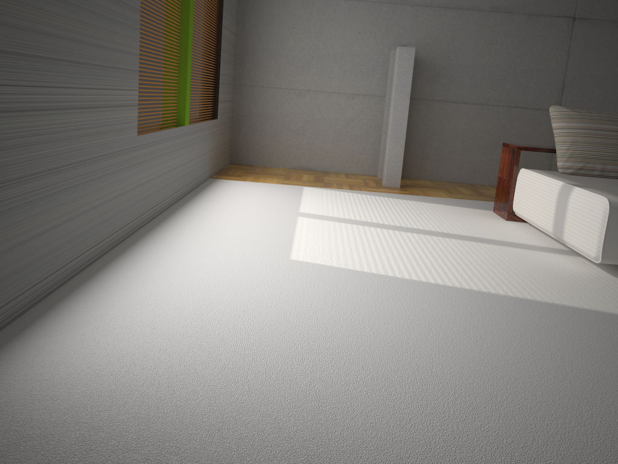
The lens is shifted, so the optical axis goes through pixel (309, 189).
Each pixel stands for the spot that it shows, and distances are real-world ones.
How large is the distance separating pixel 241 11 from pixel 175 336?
5.77 meters

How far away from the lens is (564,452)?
64.8 inches

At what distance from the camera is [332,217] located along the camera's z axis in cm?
461

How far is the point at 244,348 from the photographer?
7.01 ft

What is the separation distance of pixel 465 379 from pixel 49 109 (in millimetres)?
2076

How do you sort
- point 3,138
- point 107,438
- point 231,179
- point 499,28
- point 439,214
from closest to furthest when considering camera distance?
1. point 107,438
2. point 3,138
3. point 439,214
4. point 231,179
5. point 499,28

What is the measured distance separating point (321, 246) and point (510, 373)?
176cm

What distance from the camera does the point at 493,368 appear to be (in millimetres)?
2146

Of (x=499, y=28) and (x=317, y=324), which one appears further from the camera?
(x=499, y=28)

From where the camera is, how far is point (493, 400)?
1.90 metres

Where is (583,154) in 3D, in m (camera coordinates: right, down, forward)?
(2.40, -0.30, 4.67)

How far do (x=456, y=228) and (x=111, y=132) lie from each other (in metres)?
2.91

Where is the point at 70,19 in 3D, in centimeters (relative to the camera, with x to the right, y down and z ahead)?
(-111, -79, 249)

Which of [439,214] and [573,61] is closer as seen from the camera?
[439,214]

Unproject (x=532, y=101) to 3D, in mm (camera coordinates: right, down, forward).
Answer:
(3034, -1186, 7239)

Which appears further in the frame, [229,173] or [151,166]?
[229,173]

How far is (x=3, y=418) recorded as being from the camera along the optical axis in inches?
62.6

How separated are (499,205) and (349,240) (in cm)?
213

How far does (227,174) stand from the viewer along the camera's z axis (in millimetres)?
6516

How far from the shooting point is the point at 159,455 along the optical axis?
4.87 ft

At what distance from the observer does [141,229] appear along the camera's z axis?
3758 millimetres

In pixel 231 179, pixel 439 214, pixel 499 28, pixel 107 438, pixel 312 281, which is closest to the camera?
pixel 107 438

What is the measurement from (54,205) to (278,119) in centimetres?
504
